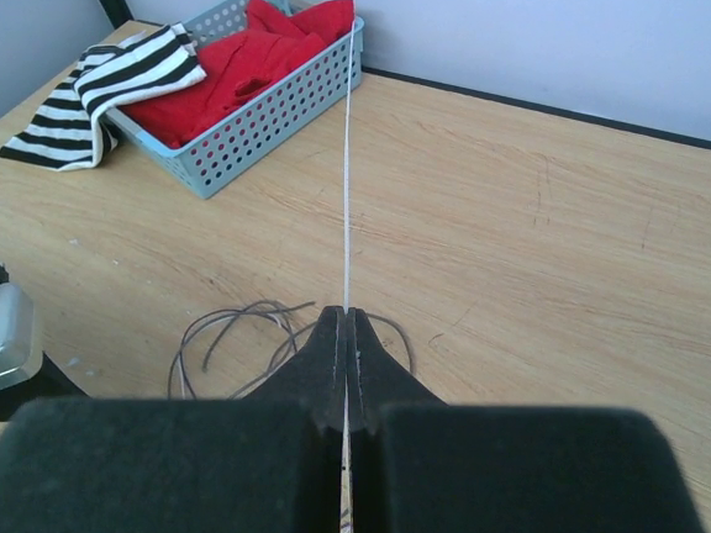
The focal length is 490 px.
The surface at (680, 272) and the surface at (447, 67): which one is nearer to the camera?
The surface at (680, 272).
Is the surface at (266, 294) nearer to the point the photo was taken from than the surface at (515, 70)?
Yes.
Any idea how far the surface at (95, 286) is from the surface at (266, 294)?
187 mm.
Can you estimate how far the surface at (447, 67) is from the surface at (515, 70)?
91 mm.
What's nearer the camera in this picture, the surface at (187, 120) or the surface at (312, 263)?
The surface at (312, 263).
